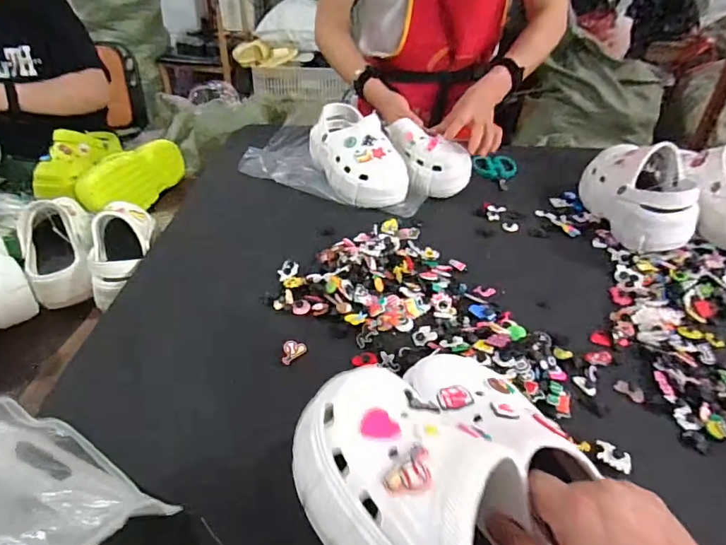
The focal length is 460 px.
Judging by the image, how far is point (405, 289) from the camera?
2.166ft

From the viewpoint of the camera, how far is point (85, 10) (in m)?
2.277

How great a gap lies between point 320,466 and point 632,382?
16.54 inches

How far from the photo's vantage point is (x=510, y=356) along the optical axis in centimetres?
53.8

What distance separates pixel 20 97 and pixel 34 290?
0.588 m

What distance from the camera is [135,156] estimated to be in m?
0.949

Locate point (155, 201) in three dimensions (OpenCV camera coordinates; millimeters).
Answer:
(-461, -153, 992)

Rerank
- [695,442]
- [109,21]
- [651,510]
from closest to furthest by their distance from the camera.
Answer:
[651,510]
[695,442]
[109,21]

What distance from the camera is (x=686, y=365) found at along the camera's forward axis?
57.5 centimetres

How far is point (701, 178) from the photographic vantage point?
77.1 cm

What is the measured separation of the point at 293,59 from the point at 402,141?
191.5 cm

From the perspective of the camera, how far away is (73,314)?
0.735 meters

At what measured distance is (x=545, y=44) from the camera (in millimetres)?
887

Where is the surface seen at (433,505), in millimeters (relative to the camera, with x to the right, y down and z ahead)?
(41, 139, 270)

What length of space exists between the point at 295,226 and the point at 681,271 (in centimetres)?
58.3

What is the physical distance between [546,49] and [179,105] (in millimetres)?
921

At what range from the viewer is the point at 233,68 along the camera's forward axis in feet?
8.483

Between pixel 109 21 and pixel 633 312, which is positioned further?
pixel 109 21

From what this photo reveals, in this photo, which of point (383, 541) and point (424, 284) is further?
point (424, 284)

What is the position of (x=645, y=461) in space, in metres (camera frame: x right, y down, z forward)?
(0.283, 0.194, 0.485)

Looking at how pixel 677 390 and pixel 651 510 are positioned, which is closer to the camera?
pixel 651 510

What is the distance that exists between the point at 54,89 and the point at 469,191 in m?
1.005

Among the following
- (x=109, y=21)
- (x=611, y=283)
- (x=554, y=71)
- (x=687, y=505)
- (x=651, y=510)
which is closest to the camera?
(x=651, y=510)
